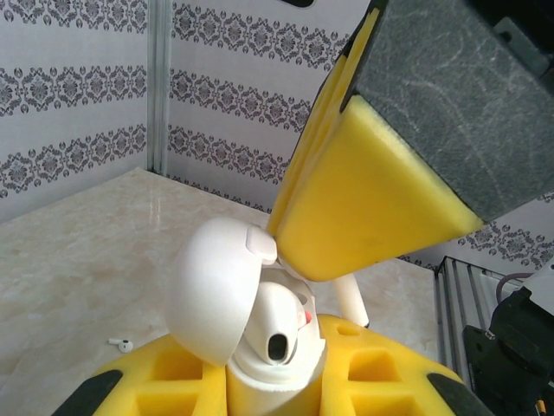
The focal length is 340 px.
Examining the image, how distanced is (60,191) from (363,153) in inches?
29.12

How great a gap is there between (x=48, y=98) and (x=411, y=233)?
27.23 inches

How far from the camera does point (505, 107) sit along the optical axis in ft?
0.213

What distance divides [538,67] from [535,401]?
0.496m

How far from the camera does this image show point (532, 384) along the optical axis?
1.286ft

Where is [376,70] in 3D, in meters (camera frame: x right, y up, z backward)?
(0.020, 0.026, -0.063)

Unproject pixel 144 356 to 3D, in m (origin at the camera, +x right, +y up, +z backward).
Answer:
(-0.025, -0.028, -0.065)

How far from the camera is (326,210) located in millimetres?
71

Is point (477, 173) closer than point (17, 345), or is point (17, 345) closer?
point (477, 173)

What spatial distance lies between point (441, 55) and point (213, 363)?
71mm

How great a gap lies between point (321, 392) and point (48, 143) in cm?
70.3

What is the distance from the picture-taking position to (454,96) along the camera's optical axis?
0.064 m

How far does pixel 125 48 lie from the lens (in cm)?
70.0

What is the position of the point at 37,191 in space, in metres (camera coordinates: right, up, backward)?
(-0.429, 0.036, -0.619)

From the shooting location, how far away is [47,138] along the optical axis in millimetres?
607

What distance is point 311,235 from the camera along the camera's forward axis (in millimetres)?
75

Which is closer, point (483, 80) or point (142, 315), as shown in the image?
point (483, 80)

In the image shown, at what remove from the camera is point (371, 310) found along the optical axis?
52.9cm

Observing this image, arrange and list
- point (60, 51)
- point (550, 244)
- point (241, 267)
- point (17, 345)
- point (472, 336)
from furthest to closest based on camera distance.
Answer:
point (550, 244)
point (60, 51)
point (472, 336)
point (17, 345)
point (241, 267)

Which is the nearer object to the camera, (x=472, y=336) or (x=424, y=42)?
(x=424, y=42)

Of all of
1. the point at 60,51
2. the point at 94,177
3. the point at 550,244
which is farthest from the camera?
the point at 94,177

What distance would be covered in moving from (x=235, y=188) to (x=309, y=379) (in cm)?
79.8

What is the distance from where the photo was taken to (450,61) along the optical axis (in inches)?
2.54
